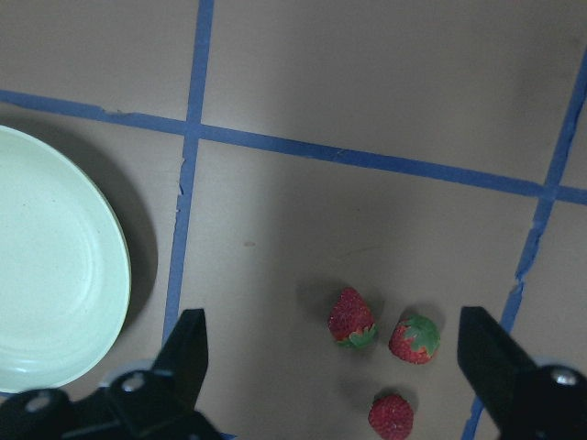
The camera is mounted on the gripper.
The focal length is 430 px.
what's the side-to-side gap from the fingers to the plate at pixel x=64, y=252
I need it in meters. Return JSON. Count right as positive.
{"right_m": -0.183}
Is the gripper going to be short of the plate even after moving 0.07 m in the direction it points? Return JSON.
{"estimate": true}
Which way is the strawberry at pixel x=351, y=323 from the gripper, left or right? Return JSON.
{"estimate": "right"}
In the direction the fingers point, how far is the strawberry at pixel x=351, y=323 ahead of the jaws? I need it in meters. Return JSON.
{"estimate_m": 0.112}
